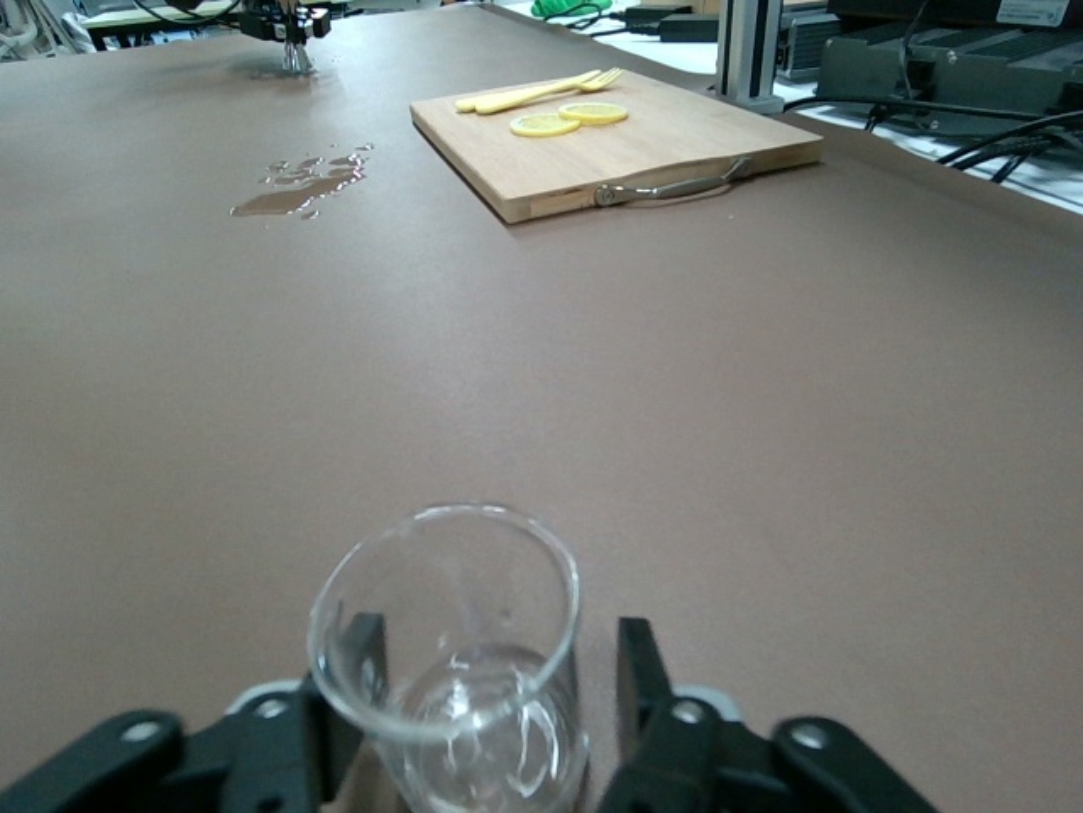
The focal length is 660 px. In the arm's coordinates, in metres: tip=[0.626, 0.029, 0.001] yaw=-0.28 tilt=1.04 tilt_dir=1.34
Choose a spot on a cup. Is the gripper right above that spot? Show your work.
Cup: at (442, 625)
Spot straight below the gripper: (503, 651)
Offset right in the image: about -0.016 m
Offset up in the image: about 0.007 m
Image right, in the arm's axes = (cos(yaw), sin(yaw)) = (cos(-0.28), sin(-0.28)) = (0.961, -0.276)
Image up, in the arm's axes = (-sin(yaw), cos(yaw)) = (0.276, 0.961)
Move = offset right * image right + offset up * image up = -0.016 * (0.961, -0.276) + 0.007 * (0.276, 0.961) = (-0.013, 0.011) m
Target = tip + move = (0.626, 0.029) + (-0.013, 0.011) = (0.613, 0.040) m
Distance to move = sqrt((-0.013)^2 + 0.011^2) = 0.017 m
Lined up (within 0.02 m)? 0.017 < 0.02, so yes
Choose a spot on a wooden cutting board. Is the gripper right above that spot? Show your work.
Wooden cutting board: at (679, 134)
Spot straight below the gripper: (503, 651)
Offset right in the image: about 0.119 m
Offset up in the image: about 0.417 m
Image right, in the arm's axes = (cos(yaw), sin(yaw)) = (cos(-0.28), sin(-0.28)) = (0.961, -0.276)
Image up, in the arm's axes = (-sin(yaw), cos(yaw)) = (0.276, 0.961)
Move = offset right * image right + offset up * image up = 0.119 * (0.961, -0.276) + 0.417 * (0.276, 0.961) = (0.229, 0.368) m
Target = tip + move = (0.626, 0.029) + (0.229, 0.368) = (0.855, 0.397) m
Distance to move = sqrt(0.229^2 + 0.368^2) = 0.433 m
Lined up (within 0.02 m)? 0.433 >= 0.02, so no
